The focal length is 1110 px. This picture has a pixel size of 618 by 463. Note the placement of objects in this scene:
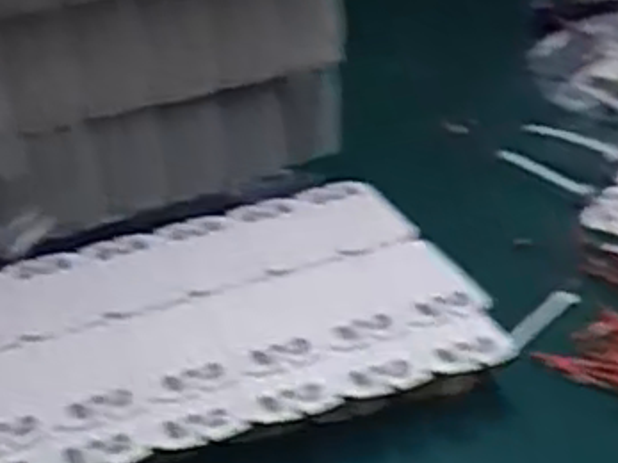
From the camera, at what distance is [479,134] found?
32.90 inches

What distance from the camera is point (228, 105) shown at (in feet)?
2.542

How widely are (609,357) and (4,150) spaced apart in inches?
16.10

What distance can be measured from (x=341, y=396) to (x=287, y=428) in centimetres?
3.3

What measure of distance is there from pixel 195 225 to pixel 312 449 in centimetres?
20.9

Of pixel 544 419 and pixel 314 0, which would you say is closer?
pixel 544 419

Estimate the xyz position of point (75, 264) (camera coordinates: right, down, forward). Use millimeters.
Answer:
(-141, 20, 675)

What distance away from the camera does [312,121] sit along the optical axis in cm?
82.9

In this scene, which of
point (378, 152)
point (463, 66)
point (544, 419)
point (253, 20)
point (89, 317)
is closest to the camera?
point (544, 419)

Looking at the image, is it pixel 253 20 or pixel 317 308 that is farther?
pixel 253 20

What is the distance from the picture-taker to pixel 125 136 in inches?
29.05

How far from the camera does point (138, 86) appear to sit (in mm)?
756

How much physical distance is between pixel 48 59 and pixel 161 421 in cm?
27.9

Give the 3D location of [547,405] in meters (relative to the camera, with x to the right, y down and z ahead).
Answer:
(0.125, 0.091, 0.579)

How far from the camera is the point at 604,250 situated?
0.704 metres

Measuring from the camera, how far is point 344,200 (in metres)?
0.734

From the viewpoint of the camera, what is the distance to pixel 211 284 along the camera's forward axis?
2.148ft

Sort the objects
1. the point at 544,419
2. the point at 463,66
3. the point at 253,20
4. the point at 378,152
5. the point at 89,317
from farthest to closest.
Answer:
the point at 463,66, the point at 378,152, the point at 253,20, the point at 89,317, the point at 544,419

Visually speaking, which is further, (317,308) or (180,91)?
(180,91)

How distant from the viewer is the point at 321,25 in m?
0.789

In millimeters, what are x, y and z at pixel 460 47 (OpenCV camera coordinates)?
(141, -172, 1039)

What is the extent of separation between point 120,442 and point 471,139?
0.401 metres

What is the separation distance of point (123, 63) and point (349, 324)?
0.257 m
